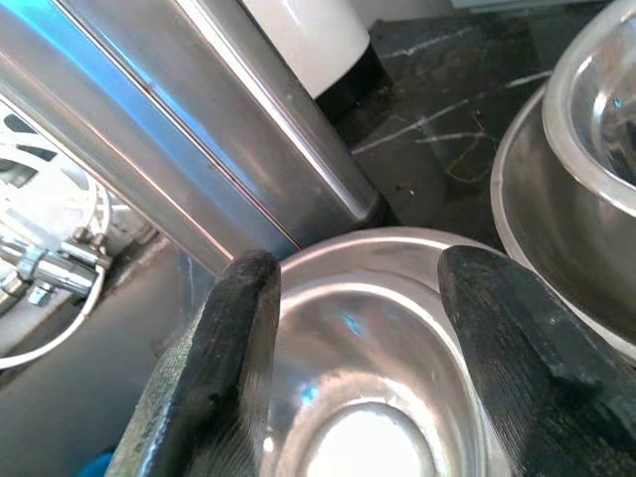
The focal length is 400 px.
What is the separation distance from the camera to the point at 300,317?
0.177 meters

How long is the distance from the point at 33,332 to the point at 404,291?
50.9cm

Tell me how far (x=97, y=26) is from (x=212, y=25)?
0.043 m

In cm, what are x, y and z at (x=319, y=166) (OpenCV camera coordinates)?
(0.1, -3.5, 20.9)

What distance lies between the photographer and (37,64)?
15.9 centimetres

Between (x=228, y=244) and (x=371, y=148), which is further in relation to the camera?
(x=371, y=148)

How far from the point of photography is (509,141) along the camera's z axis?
0.526 ft

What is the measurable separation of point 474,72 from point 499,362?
27.1cm

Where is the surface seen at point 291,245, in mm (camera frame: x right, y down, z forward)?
(-15, 8, 221)

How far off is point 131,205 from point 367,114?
0.720 feet

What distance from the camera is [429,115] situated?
0.283 metres

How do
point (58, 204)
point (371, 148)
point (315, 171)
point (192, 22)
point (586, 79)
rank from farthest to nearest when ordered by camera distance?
point (58, 204)
point (371, 148)
point (315, 171)
point (192, 22)
point (586, 79)

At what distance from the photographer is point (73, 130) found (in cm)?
17.4

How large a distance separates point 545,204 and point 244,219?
138 mm

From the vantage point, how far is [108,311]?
0.465 metres

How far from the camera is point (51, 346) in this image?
44.4cm

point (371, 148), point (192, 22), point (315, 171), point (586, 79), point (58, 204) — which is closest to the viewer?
point (586, 79)

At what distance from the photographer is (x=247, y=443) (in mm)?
63

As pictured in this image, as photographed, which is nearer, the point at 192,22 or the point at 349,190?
the point at 192,22

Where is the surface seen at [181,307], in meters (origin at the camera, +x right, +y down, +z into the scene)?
(-0.109, 0.061, 0.314)

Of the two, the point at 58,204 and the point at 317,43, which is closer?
the point at 317,43

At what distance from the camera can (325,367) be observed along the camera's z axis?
0.584 feet

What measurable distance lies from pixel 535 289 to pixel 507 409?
2.2 cm
